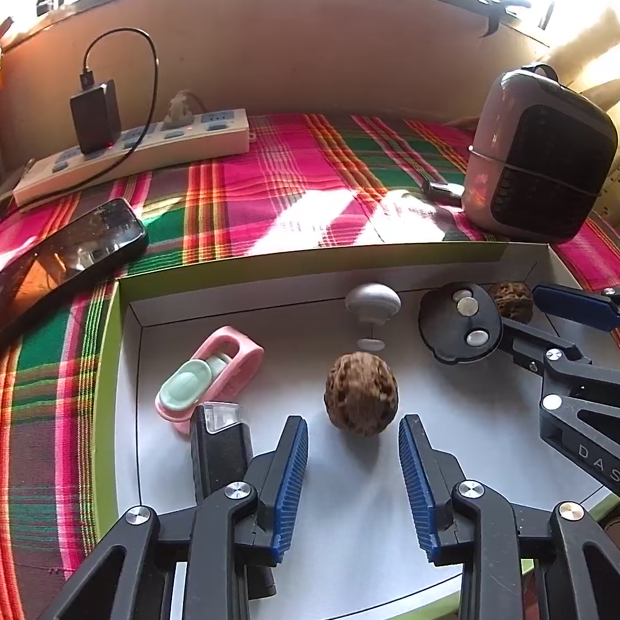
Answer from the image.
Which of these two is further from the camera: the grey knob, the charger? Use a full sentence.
Between the grey knob and the charger, the one lying at greater depth is the charger.
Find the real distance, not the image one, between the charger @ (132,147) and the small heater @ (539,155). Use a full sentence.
A string stretched from the charger to the small heater would measure 32.3 cm.
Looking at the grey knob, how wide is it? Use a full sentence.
The grey knob is approximately 2.1 cm in width.
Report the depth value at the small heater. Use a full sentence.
The camera is separated from the small heater by 18.0 cm.
